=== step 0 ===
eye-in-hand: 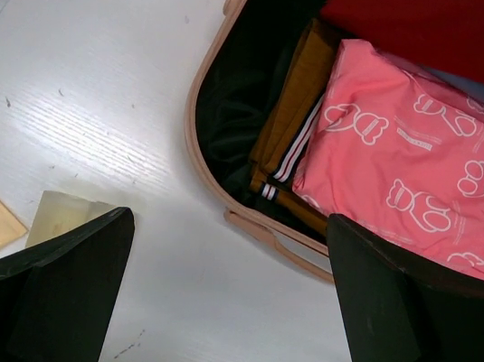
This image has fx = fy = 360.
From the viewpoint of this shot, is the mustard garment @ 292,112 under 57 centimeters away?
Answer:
Yes.
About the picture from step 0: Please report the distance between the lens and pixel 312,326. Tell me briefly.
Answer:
The camera depth at pixel 312,326 is 43.2 centimeters.
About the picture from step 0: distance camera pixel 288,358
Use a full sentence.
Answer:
The distance between the camera and pixel 288,358 comes out to 42.2 centimeters.
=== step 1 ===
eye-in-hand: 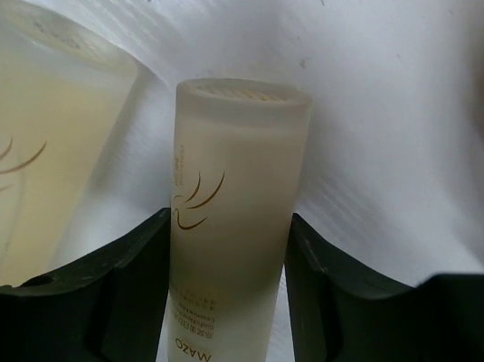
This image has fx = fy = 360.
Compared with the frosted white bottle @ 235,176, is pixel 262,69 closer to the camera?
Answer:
No.
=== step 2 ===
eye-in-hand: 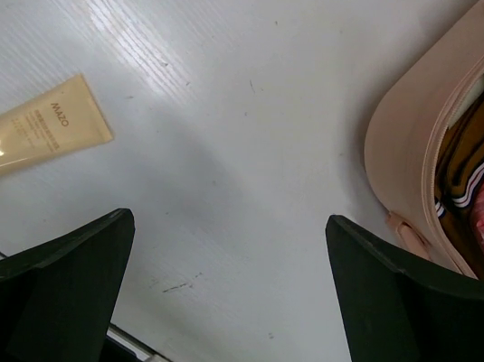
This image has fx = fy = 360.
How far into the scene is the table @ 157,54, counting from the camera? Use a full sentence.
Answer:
The distance from the camera to the table @ 157,54 is 28.1 centimeters.
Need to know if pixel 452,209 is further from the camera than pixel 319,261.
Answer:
No.
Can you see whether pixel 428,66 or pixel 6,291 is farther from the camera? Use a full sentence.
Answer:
Comparing how far pixel 428,66 and pixel 6,291 are from the camera, the farther is pixel 428,66.
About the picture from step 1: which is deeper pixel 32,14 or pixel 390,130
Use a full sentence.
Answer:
Of pixel 32,14 and pixel 390,130, the more remote from the camera is pixel 390,130.
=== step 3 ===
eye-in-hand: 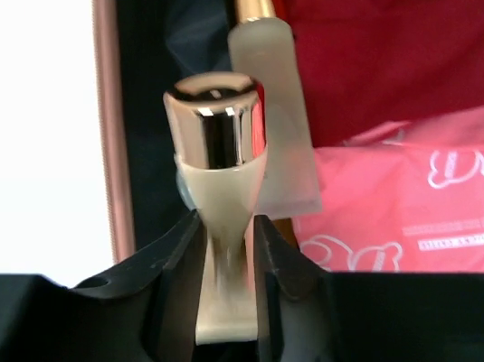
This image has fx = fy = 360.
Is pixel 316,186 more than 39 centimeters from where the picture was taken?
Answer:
No.
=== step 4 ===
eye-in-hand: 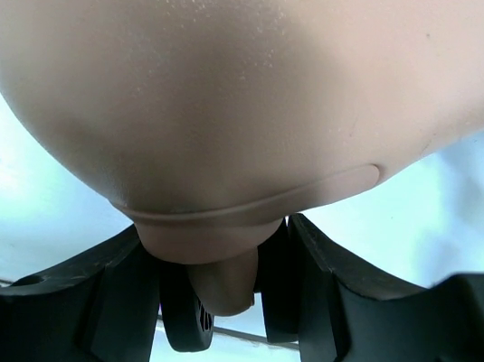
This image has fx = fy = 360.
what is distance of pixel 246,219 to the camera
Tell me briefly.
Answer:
The range from the camera to pixel 246,219 is 9.4 centimeters.
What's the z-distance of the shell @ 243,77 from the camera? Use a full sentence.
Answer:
In this image, the depth of the shell @ 243,77 is roughly 7.2 centimeters.
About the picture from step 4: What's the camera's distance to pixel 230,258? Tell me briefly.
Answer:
The range from the camera to pixel 230,258 is 11.5 centimeters.
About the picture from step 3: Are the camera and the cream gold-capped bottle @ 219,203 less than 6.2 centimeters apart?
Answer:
No.
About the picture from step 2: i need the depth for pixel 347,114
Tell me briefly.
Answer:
Pixel 347,114 appears at a camera distance of 34.6 centimeters.
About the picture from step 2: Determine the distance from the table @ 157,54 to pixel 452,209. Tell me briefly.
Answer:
Between the table @ 157,54 and pixel 452,209, the distance is 28.8 centimeters.
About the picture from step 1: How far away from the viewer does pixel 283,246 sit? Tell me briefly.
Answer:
Measured from the camera, pixel 283,246 is 12.9 centimeters away.
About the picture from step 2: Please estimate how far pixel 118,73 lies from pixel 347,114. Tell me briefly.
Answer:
distance from pixel 118,73 to pixel 347,114 is roughly 21.1 centimeters
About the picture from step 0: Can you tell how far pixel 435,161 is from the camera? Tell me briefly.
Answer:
The camera depth at pixel 435,161 is 34.0 centimeters.
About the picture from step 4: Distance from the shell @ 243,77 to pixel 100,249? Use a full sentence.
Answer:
Pixel 100,249 and the shell @ 243,77 sit about 6.4 centimeters from each other.
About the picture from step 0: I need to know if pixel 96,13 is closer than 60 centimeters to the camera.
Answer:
Yes.
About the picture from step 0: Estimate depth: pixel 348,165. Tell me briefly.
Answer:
Judging by eye, pixel 348,165 is 31.9 centimeters from the camera.
